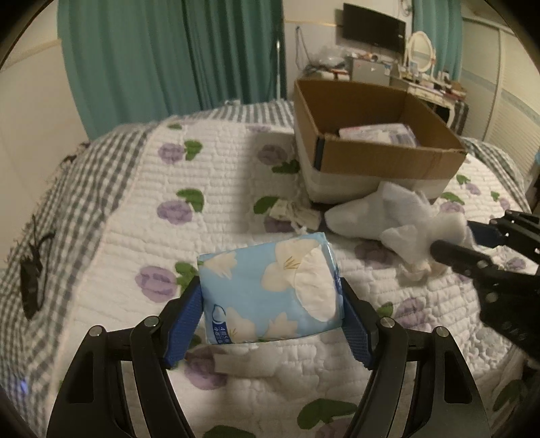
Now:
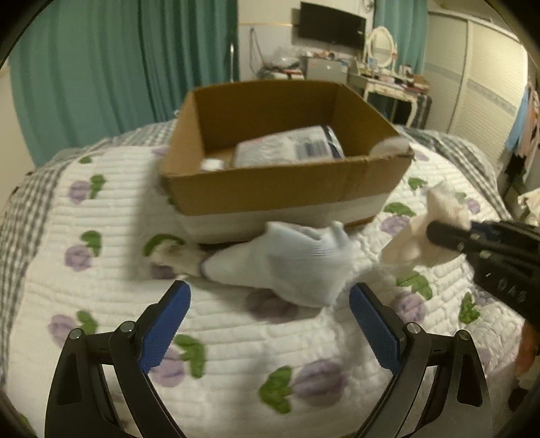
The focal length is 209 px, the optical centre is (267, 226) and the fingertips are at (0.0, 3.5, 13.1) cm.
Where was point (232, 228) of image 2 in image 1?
[344, 189]
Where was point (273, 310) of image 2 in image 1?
[375, 259]
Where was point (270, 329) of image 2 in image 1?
[375, 273]
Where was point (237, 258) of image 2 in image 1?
[355, 211]
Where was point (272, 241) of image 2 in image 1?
[387, 198]
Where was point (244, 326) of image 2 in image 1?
[355, 271]
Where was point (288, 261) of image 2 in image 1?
[399, 216]
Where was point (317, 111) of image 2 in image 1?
[390, 112]
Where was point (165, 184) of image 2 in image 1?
[321, 143]
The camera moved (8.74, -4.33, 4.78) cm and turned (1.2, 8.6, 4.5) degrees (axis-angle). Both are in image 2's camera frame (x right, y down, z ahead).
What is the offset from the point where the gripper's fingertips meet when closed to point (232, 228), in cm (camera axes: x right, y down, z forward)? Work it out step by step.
In image 1: (344, 189)
Lens distortion: too large to triangulate
Estimated depth ~ 16.7 cm
Right of the camera = (x - centre x) * depth / focal length = (232 - 267) * 16.7 / 209 = -2.8 cm
Down from the camera = (y - centre y) * depth / focal length = (228 - 226) * 16.7 / 209 = 0.2 cm
Offset = (right, down, depth) - fingertips = (-2.8, 0.2, 16.7) - (0.0, 3.5, 13.1) = (-2.8, -3.3, 3.6) cm
If I closed now, would that point be between the fingertips? no
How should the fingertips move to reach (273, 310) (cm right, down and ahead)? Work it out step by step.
In image 1: (375, 259)
Lens distortion: too large to triangulate
Estimated depth ~ 18.0 cm
Right of the camera ~ 0.5 cm
Down from the camera ~ 7.7 cm
Offset = (right, down, depth) - fingertips = (0.5, 7.7, 18.0) - (0.0, 3.5, 13.1) = (0.5, 4.2, 4.9) cm
If I closed now, would that point be between the fingertips? no
